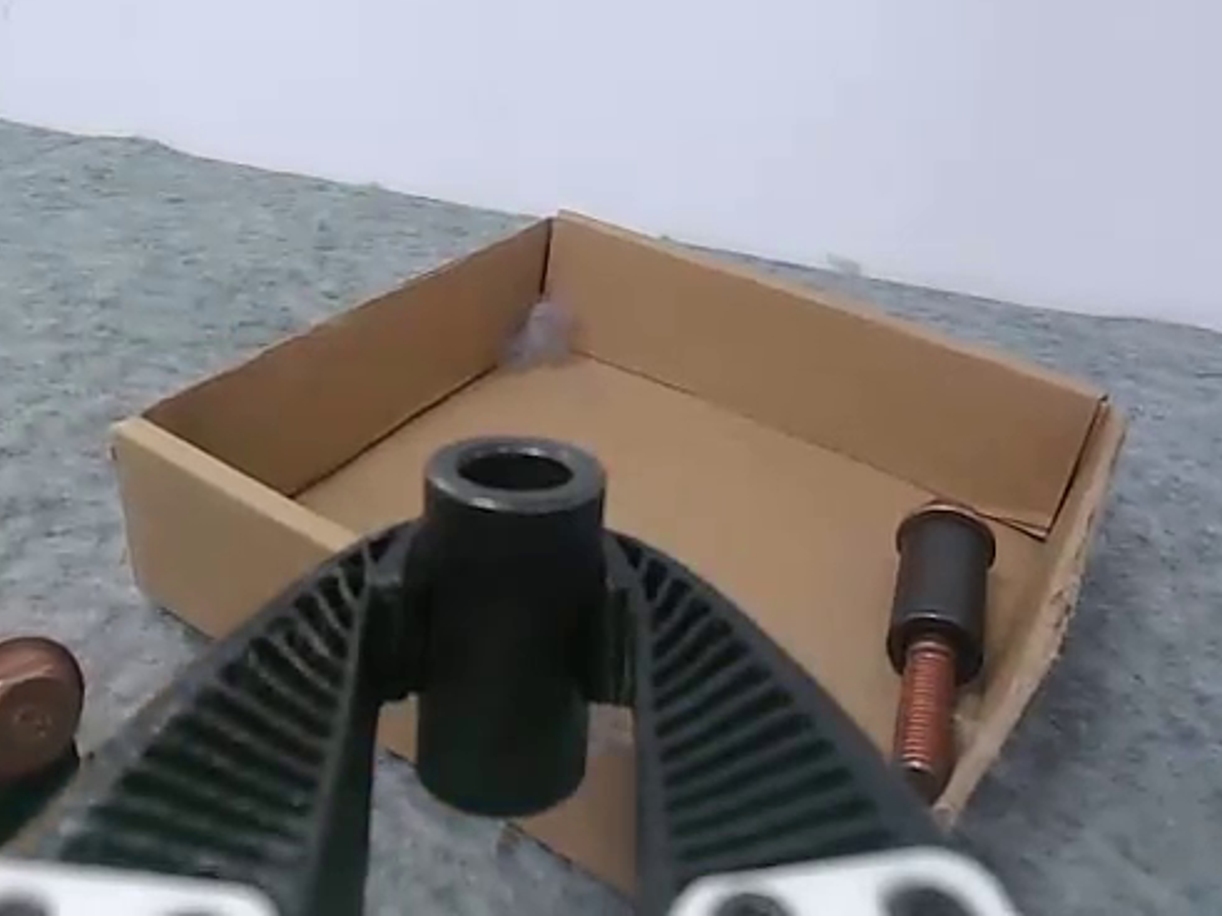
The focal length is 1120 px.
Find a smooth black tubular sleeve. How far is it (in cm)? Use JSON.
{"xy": [511, 645], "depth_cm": 11.4}
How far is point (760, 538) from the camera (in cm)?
25.9
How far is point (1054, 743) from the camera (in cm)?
21.9
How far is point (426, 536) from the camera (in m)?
0.12
